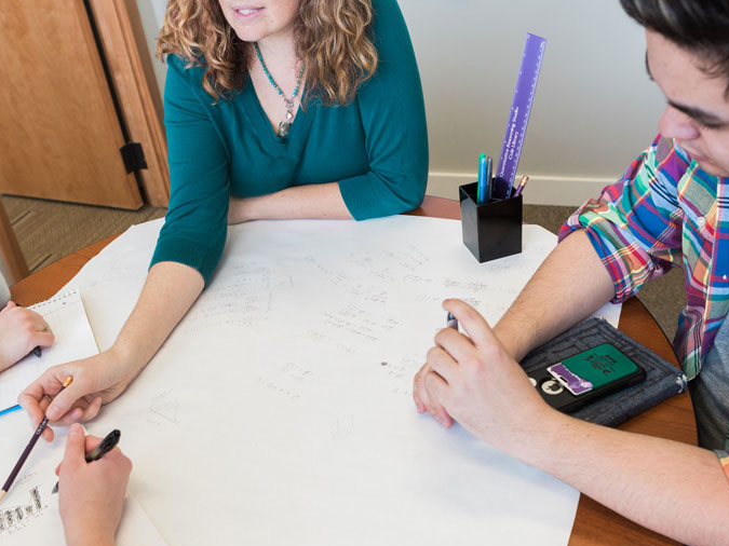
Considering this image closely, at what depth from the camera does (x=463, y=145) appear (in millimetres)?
2644

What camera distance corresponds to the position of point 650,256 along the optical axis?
1.02 meters

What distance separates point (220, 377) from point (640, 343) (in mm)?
574

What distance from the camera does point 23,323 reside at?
3.33ft

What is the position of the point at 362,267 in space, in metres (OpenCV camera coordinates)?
(-0.01, -0.01, 1.16)

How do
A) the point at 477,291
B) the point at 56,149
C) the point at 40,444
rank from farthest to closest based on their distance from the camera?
the point at 56,149 → the point at 477,291 → the point at 40,444

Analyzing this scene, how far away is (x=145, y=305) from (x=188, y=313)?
76 millimetres

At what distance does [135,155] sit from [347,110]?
6.12ft

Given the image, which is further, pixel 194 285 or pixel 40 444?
pixel 194 285

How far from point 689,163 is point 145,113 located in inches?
91.0

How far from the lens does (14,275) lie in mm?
2323

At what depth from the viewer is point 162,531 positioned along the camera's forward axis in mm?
753

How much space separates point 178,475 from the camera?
2.67ft

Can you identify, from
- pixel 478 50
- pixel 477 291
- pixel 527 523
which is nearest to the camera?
pixel 527 523

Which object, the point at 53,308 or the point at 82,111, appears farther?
the point at 82,111

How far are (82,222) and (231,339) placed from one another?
2.24 metres

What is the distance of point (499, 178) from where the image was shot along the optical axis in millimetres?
1146

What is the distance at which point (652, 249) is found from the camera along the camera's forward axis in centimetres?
101

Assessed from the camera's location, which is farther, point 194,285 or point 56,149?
point 56,149

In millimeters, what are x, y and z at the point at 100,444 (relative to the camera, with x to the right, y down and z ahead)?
(-319, 207, 801)

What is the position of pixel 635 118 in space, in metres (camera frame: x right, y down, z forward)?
(0.91, -0.52, 2.40)

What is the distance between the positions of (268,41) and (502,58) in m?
1.29

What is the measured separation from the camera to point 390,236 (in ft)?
4.06
